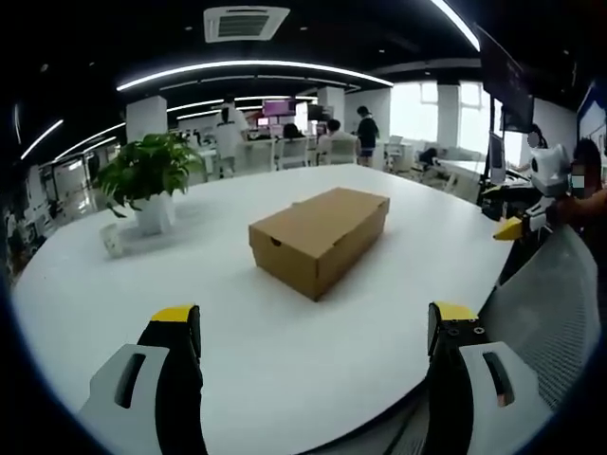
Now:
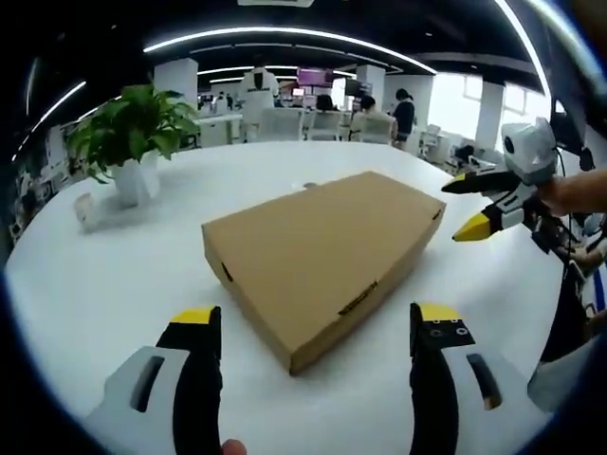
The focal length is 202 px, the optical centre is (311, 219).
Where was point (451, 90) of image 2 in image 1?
[409, 98]
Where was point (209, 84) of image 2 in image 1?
[176, 121]
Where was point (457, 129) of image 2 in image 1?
[419, 135]
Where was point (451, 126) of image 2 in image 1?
[413, 133]
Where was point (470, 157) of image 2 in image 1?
[434, 159]
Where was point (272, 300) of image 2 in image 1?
[301, 245]
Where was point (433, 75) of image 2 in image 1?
[390, 87]
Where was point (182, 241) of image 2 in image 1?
[214, 249]
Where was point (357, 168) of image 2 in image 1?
[328, 187]
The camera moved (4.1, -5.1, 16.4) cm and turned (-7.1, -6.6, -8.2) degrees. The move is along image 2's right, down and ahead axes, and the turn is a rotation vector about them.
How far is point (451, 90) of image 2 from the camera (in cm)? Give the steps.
Same point in image 1: (409, 98)
Lens distortion: too large to triangulate
Depth by eye ≈ 352.9 cm
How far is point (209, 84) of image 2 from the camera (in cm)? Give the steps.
Same point in image 1: (176, 121)
Lens distortion: too large to triangulate
Depth by eye ≈ 492.7 cm
